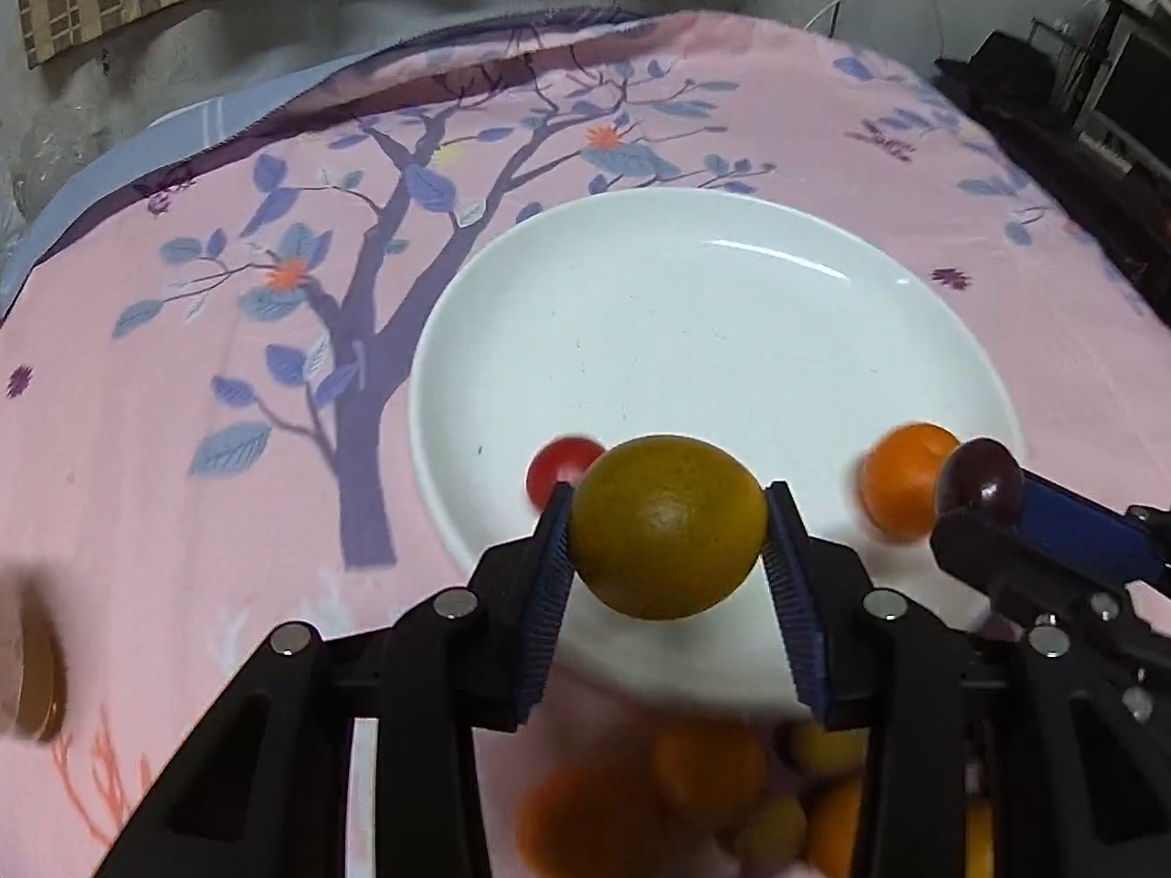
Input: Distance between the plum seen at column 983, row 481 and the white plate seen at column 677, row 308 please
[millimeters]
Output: 176 millimeters or so.
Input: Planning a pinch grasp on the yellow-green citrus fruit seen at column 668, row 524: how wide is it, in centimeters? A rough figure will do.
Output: 4 centimeters
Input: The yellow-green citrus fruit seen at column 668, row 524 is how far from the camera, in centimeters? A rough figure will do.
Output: That's 10 centimeters.
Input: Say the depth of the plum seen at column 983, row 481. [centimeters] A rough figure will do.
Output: Depth: 12 centimeters.
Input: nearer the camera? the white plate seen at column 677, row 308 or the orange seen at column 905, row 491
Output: Closer: the orange
